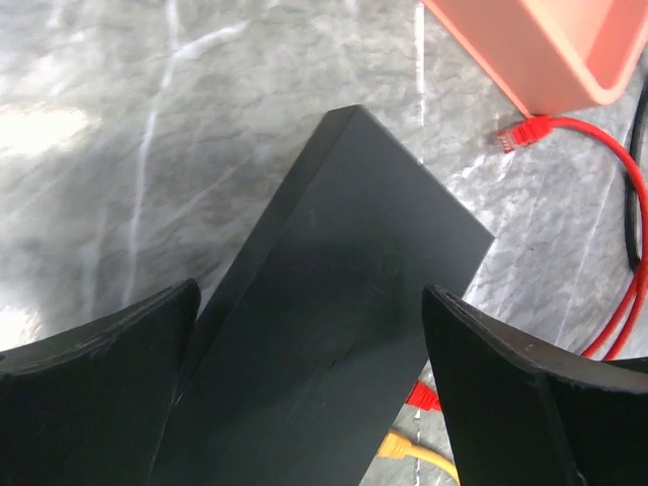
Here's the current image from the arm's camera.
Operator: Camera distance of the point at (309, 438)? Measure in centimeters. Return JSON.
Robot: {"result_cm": 16.2}
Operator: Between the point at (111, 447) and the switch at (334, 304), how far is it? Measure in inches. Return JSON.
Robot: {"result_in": 3.4}
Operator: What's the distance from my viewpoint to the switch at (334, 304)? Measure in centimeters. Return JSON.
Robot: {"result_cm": 15.5}
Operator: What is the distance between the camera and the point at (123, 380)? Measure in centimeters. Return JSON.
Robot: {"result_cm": 9.7}
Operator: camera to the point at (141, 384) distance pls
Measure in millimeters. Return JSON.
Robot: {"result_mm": 107}
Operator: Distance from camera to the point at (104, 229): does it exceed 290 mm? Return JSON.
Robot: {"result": false}
